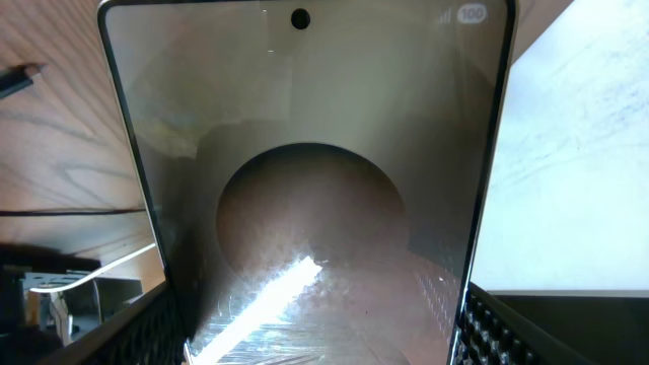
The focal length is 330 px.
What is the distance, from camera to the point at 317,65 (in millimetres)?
66

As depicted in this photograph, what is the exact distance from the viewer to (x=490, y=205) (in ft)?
2.218

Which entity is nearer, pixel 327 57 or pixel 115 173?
pixel 327 57

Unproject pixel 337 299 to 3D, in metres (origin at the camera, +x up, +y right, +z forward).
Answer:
(-0.031, 0.003, 0.087)

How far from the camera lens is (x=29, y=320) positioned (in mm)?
406

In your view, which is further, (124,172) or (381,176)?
(124,172)

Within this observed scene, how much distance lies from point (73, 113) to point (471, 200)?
28.7 centimetres

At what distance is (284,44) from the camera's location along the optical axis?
0.212 feet

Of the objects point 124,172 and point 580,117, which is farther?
point 580,117

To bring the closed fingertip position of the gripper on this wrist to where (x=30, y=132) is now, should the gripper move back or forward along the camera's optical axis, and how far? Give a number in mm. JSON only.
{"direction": "forward", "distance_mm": 152}

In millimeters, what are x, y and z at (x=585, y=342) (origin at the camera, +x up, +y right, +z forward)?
(-275, 447, 564)

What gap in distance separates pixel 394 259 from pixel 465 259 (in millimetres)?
17

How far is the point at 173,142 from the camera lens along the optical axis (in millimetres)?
73

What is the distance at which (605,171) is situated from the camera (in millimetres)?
426

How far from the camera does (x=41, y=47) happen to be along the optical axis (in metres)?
0.189

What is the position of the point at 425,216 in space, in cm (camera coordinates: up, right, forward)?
(-0.8, 2.3, 7.8)

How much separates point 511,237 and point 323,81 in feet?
2.292

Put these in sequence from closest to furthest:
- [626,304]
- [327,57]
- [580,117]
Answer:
[327,57] < [580,117] < [626,304]

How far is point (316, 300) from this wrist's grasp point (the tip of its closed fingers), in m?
0.009

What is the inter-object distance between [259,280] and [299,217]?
0.021 m

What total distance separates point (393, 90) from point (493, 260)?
78.1 cm

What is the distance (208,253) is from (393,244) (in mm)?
46

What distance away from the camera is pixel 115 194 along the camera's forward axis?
0.391m

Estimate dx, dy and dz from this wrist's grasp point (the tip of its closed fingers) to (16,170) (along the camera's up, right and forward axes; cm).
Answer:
(4.4, -26.8, 18.8)

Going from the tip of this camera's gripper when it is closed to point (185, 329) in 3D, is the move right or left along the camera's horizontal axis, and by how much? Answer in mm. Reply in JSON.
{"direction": "left", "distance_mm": 37}

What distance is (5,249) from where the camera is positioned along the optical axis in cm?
41.6

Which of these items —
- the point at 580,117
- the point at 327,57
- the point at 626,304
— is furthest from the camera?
the point at 626,304
